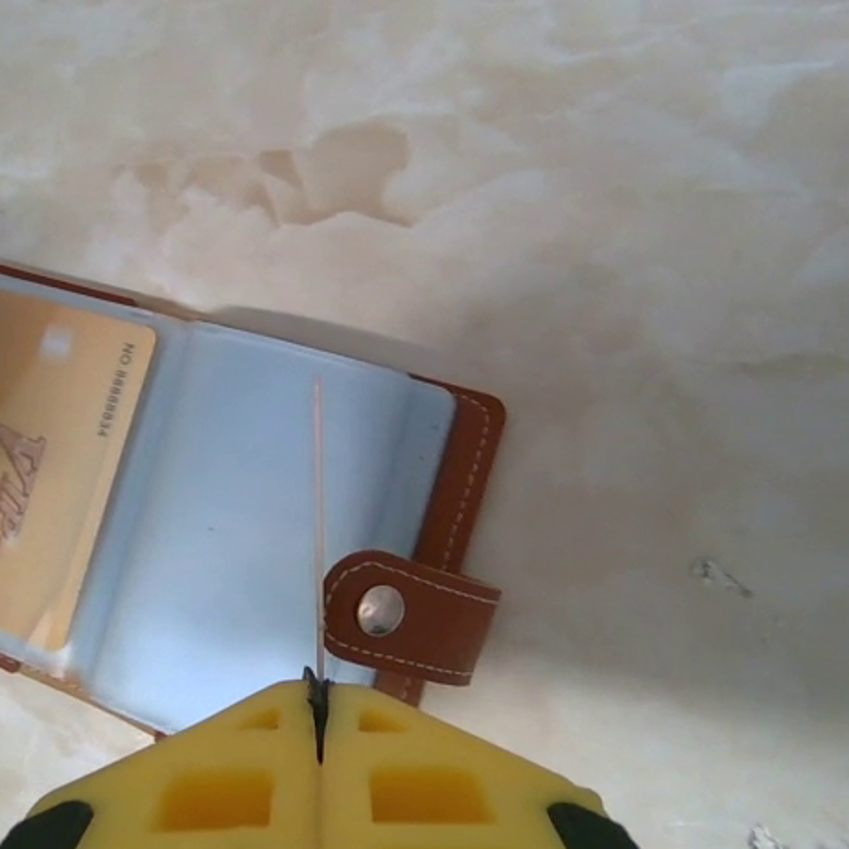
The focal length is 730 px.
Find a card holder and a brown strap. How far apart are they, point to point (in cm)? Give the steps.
Card holder: at (153, 584), depth ≈ 16.4 cm
Brown strap: at (455, 599), depth ≈ 14.3 cm
Gap across the image ≈ 6.4 cm
Depth gap = 16.4 - 14.3 = 2.1 cm
Distance = √(gap across the image² + depth gap²) = √(6.4² + 2.1²) = 6.7 cm
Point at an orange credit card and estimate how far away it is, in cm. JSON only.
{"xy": [50, 372], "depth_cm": 17.7}
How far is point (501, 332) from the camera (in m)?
0.169
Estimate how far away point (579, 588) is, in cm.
15.9
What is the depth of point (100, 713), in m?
0.188
